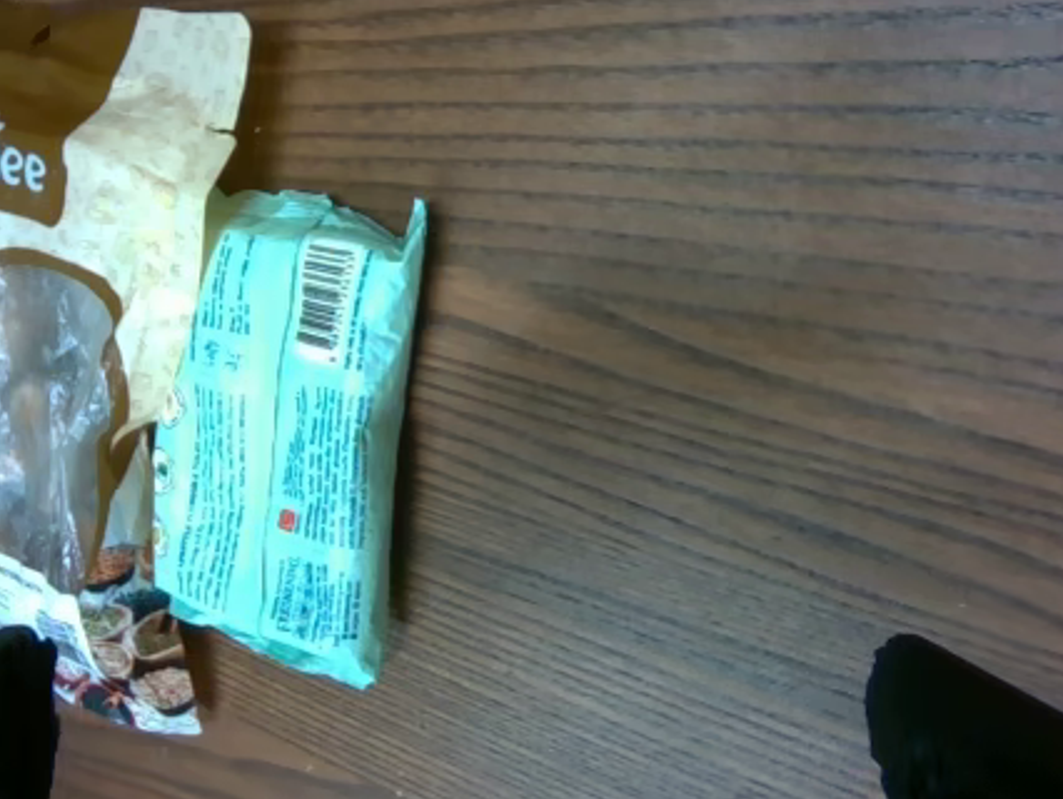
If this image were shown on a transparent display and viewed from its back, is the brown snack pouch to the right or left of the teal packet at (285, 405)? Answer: right
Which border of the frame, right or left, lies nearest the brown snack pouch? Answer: left
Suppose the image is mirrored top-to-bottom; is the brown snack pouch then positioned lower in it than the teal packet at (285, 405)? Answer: yes
